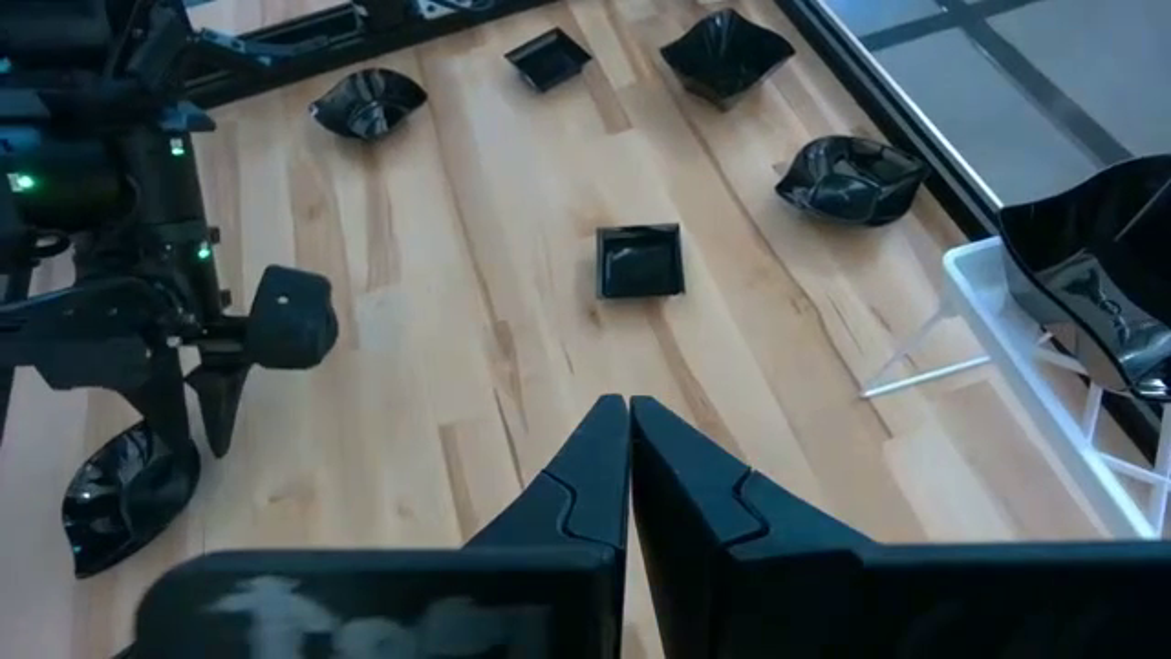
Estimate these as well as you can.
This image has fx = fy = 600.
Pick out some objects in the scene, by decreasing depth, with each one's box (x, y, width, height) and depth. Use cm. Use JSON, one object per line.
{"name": "black square dish", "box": [505, 27, 88, 66], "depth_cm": 55.6}
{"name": "black plastic bowl", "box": [309, 70, 119, 71], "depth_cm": 54.0}
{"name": "black square dish", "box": [661, 9, 135, 101], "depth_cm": 51.5}
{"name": "black square dish", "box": [596, 225, 88, 73], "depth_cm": 44.3}
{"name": "black plastic bowl", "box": [776, 135, 153, 92], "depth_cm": 43.5}
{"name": "black plastic bowl", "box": [62, 421, 137, 157], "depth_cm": 37.8}
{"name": "black plastic bowl", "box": [999, 156, 172, 247], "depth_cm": 24.2}

